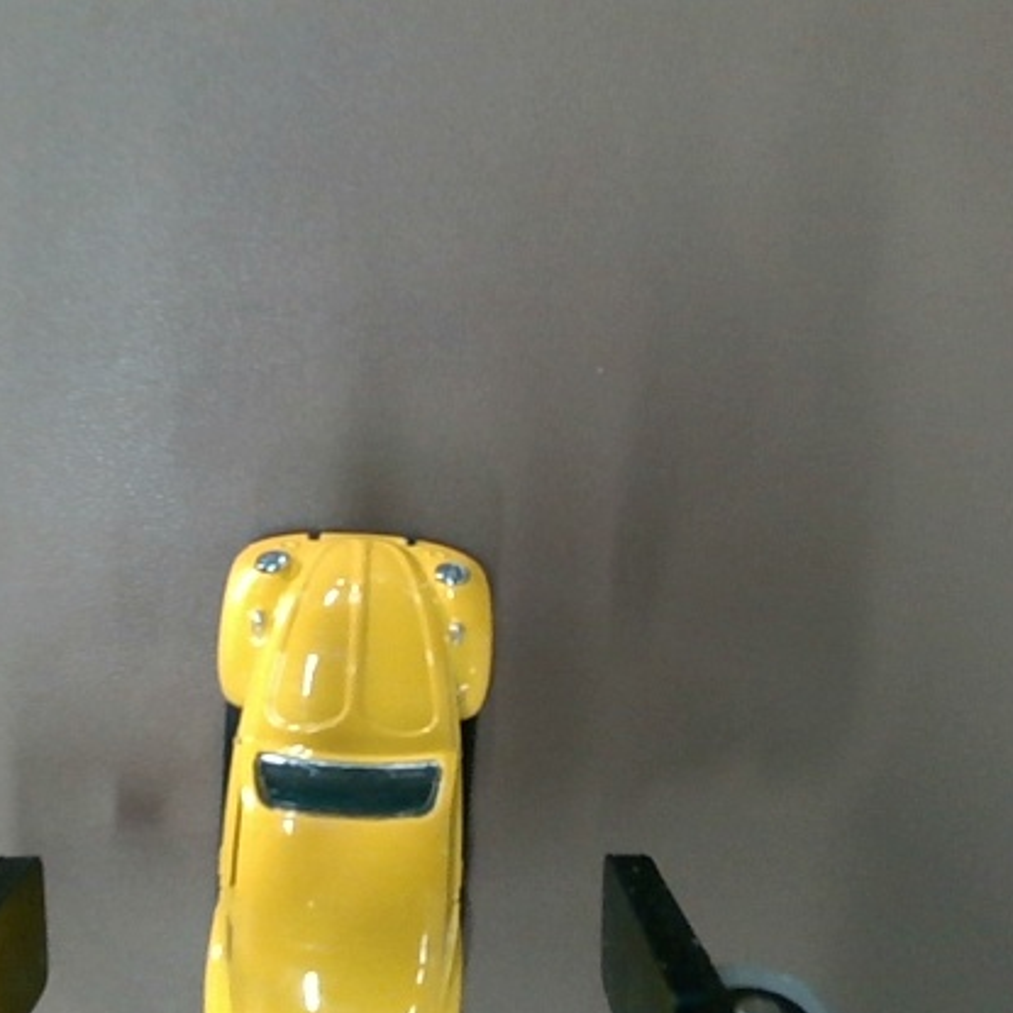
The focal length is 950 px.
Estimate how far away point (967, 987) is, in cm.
18.0
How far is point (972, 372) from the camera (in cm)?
17.2
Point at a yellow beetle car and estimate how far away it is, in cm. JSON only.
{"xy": [355, 657], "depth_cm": 15.5}
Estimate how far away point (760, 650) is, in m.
0.175
